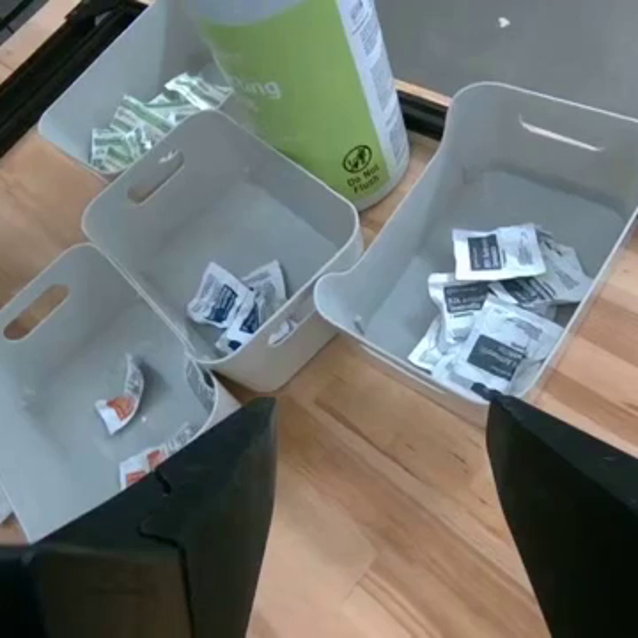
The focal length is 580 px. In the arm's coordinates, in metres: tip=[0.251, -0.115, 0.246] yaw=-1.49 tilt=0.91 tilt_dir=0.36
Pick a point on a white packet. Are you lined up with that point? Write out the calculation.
White packet: at (497, 254)
Going straight down, the gripper lands at: (507, 556)
Error right in the picture ≈ 0.020 m
Error up in the picture ≈ 0.186 m
Picture right, in the arm's axes = (cos(yaw), sin(yaw)) = (cos(-1.49), sin(-1.49)) = (0.081, -0.997)
Picture up, in the arm's axes = (-sin(yaw), cos(yaw)) = (0.997, 0.081)
Move = error right · picture right + error up · picture up = 0.020 · (0.081, -0.997) + 0.186 · (0.997, 0.081) = (0.187, -0.005) m
Goal = tip + move = (0.251, -0.115) + (0.187, -0.005) = (0.438, -0.120) m
Length of the move = √(0.187² + (-0.005)²) = 0.187 m
Lined up (within 0.02 m)? 0.187 ≥ 0.02, so no
